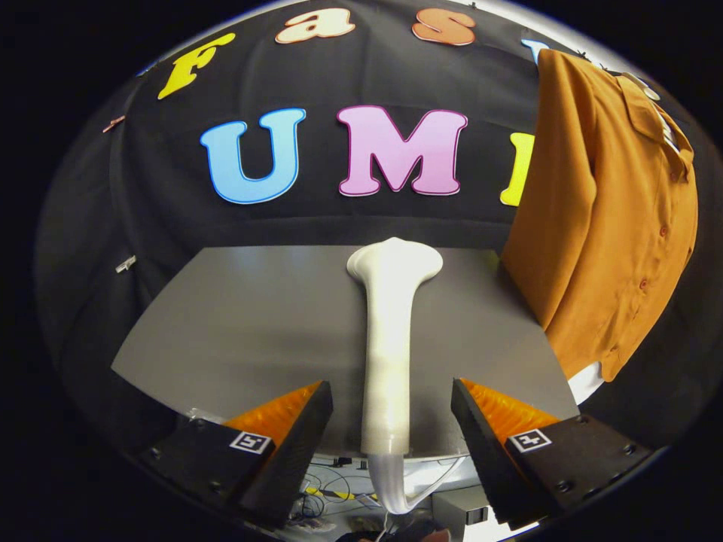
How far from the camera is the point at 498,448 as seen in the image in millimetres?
56

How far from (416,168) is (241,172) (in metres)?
0.486

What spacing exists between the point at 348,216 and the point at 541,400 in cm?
66.0

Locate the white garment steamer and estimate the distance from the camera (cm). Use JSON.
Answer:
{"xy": [388, 331], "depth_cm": 19.8}

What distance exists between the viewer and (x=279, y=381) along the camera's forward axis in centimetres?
18.4

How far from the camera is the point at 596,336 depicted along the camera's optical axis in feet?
0.712

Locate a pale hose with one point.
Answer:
(388, 482)

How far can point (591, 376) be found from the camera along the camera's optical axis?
0.279m

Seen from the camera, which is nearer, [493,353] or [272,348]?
[493,353]

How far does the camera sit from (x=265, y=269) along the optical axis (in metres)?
0.341

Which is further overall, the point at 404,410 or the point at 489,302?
the point at 489,302

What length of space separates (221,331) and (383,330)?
18.3 cm

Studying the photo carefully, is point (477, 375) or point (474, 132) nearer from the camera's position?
point (477, 375)

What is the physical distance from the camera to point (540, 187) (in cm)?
18.5

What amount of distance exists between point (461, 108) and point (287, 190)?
0.550 m

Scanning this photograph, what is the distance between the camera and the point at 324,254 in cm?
37.2

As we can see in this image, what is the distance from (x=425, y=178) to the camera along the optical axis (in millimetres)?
617

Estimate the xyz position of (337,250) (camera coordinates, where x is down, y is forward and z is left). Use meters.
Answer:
(-0.037, 0.380, 0.037)

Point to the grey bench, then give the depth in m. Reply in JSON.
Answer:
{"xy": [245, 324], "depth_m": 0.249}

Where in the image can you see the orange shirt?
(599, 211)

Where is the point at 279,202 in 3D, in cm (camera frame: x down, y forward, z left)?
(-22.4, 65.2, 23.9)
